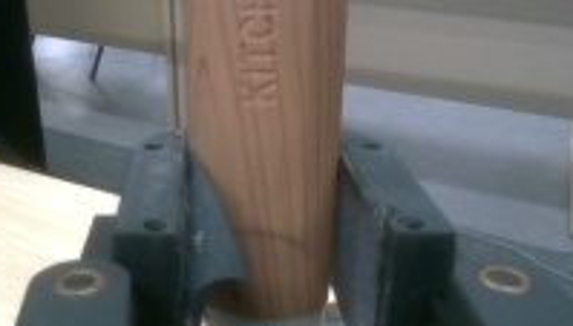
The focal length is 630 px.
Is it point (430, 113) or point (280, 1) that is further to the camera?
point (430, 113)

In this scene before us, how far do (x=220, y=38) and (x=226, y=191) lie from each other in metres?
0.02

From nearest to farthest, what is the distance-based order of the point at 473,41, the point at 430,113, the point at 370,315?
the point at 370,315
the point at 473,41
the point at 430,113

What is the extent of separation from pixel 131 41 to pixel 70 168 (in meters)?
0.42

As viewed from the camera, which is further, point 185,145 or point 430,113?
point 430,113

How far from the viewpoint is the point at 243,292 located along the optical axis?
0.10 metres

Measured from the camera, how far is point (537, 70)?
151.1 cm

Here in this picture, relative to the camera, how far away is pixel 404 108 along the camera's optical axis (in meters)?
2.36

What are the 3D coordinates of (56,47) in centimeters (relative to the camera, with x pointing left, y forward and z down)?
(100.3, 259.9, -50.1)

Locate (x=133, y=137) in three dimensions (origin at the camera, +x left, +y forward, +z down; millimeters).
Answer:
(491, 1959, -83)

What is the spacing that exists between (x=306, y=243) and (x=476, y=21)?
149.3 centimetres

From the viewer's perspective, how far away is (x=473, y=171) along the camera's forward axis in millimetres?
2000

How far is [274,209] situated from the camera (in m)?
0.09

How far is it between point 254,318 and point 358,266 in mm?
20

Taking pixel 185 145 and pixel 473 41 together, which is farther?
pixel 473 41

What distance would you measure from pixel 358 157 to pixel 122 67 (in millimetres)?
2444

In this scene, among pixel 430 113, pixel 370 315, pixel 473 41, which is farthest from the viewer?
pixel 430 113

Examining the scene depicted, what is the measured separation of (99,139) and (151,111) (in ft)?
0.80

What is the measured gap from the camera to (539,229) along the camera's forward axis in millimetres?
1769

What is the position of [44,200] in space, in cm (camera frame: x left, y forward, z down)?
(24.9, 61.8, 3.9)

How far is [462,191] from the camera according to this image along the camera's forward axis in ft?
6.25

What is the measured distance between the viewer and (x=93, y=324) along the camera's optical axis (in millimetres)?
62

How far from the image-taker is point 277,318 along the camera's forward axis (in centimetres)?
9.7
